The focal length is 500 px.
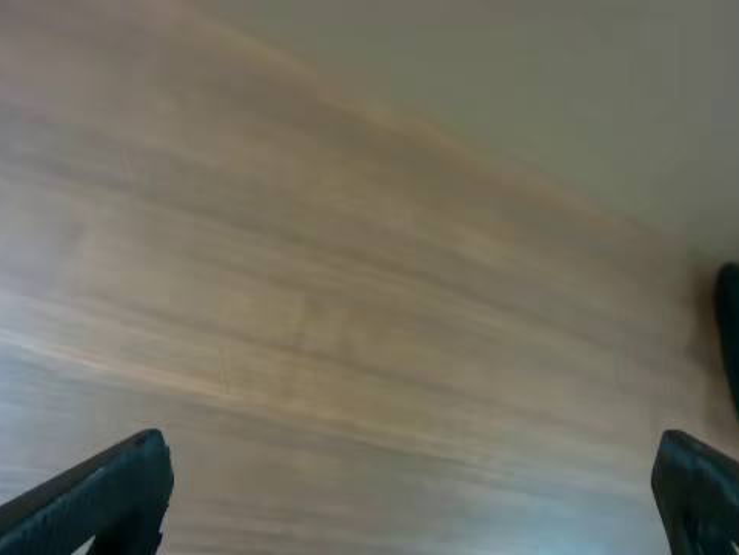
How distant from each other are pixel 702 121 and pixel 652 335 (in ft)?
0.816

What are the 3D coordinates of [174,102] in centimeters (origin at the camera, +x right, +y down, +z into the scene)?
(-16.5, -15.0, 44.3)

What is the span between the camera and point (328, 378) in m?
0.370

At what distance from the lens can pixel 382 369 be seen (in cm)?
39.1

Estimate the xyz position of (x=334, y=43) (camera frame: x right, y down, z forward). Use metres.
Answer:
(-0.034, -0.239, 0.516)

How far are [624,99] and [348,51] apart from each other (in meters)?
0.300

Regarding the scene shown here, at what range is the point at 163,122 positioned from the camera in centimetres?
42.7

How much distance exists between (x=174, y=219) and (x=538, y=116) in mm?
399

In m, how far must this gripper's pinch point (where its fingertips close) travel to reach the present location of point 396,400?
0.294

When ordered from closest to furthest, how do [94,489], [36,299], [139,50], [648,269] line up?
[94,489] < [36,299] < [139,50] < [648,269]

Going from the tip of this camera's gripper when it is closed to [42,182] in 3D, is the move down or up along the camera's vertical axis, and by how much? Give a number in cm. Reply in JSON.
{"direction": "up", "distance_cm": 9.8}

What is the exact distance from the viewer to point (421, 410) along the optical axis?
0.386 meters

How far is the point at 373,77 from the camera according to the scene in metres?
0.542

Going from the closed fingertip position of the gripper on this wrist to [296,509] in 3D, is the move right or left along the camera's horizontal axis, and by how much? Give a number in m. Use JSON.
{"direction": "left", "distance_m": 0.053}

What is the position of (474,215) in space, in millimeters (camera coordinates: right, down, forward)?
(114, -67, 532)

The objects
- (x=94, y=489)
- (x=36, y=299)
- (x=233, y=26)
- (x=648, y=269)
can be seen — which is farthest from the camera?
(x=648, y=269)

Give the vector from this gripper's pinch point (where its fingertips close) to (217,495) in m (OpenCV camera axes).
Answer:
(-0.097, 0.095, 0.209)

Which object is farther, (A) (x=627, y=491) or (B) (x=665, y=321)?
(B) (x=665, y=321)

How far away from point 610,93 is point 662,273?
10.38 inches

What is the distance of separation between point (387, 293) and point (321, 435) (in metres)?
0.135

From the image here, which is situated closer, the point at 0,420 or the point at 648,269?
the point at 0,420

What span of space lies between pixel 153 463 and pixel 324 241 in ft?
1.128

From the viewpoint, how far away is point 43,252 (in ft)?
1.108

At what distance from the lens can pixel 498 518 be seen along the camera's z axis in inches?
14.35

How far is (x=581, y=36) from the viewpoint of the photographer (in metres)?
0.467

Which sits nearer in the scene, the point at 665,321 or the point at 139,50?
the point at 139,50

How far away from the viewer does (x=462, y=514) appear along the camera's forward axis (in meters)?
0.356
